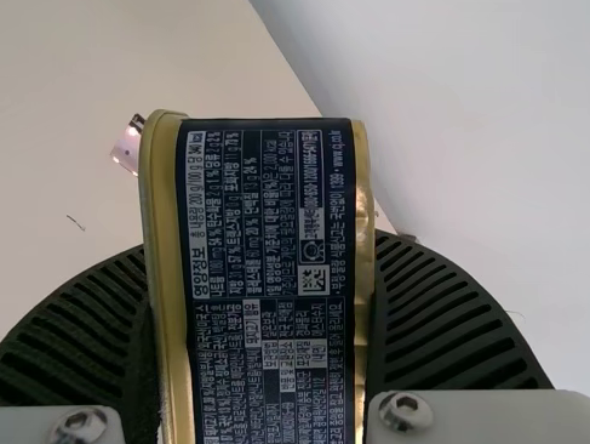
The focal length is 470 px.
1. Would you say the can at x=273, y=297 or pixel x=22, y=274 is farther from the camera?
Pixel x=22, y=274
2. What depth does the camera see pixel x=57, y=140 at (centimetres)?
Roughly 42.4 centimetres
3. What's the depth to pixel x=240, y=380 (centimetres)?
Roughly 10.4 centimetres
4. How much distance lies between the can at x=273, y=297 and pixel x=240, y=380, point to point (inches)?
Roughly 0.8 inches
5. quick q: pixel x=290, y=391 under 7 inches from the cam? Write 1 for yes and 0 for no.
1
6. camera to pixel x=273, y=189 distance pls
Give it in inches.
Roughly 3.8 inches
